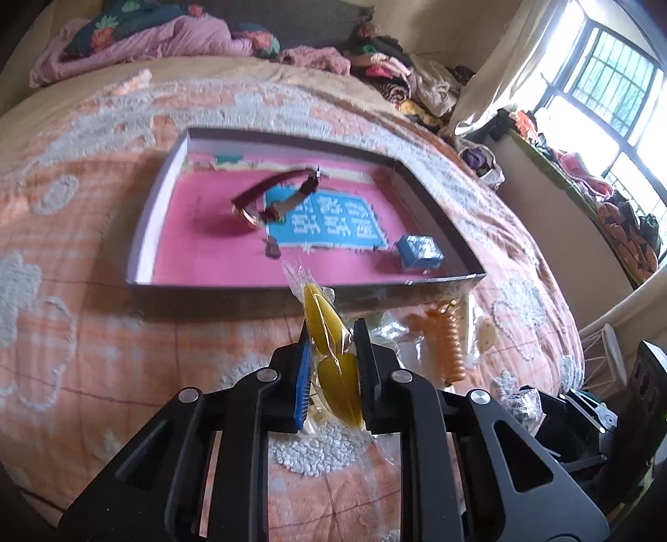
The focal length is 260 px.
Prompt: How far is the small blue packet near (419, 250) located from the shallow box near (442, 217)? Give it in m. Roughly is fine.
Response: Approximately 0.09 meters.

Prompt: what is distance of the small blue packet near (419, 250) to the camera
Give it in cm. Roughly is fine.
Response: Approximately 23 centimeters.

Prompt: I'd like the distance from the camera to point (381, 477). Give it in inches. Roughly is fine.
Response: Around 5 inches.

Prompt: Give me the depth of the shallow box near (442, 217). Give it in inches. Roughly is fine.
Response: I'd say 11 inches.

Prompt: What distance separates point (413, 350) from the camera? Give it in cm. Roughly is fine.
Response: It's 19 centimeters away.

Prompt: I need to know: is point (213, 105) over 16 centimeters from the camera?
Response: Yes

